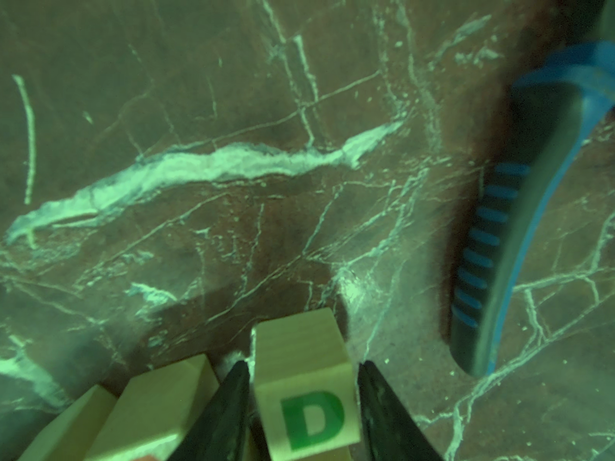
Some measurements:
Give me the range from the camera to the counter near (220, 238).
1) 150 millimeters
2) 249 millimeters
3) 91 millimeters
3
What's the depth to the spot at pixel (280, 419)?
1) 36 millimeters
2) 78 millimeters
2
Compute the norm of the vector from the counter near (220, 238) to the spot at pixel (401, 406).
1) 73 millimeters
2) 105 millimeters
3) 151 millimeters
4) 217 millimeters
1
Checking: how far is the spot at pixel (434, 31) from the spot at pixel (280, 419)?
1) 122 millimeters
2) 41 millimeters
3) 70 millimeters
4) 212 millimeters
1
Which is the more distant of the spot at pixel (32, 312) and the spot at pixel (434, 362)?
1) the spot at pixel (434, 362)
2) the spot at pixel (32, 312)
1
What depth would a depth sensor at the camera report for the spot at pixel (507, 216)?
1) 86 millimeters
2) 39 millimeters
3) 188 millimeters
1
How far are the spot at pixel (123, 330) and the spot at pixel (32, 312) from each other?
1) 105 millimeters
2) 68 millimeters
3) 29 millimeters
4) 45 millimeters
3
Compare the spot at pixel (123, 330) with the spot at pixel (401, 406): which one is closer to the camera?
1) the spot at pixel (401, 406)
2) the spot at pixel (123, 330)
1
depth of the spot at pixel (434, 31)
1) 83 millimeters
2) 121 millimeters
1
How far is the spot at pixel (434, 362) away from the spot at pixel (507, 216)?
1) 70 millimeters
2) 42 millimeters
1
